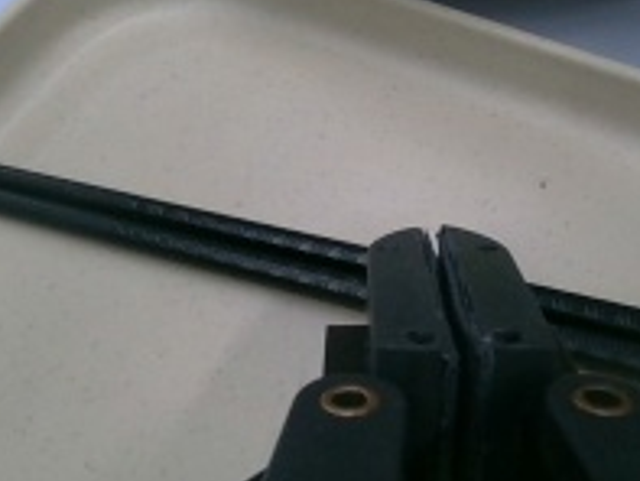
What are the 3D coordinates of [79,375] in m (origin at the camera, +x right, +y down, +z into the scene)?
(-0.038, 0.021, 0.113)

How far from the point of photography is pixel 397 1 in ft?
0.441

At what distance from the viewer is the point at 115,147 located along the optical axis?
13.4 cm

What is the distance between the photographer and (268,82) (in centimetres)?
14.1

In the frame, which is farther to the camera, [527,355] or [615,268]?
[615,268]

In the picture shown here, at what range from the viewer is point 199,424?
108 millimetres

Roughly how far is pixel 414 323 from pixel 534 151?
0.067m

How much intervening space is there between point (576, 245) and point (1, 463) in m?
0.097

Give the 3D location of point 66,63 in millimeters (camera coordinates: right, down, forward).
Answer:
(-51, -36, 144)

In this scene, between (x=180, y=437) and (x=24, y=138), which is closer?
(x=180, y=437)

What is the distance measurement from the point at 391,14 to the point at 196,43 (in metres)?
0.041

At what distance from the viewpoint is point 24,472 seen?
0.347 feet

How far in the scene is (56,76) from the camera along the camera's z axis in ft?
0.470

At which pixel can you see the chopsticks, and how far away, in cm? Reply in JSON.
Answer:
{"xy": [157, 216], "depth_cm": 12.3}

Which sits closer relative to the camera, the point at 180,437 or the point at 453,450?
the point at 453,450

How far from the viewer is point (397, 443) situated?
0.196 feet

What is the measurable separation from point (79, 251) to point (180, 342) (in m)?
0.026

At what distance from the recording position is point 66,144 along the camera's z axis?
5.33 inches
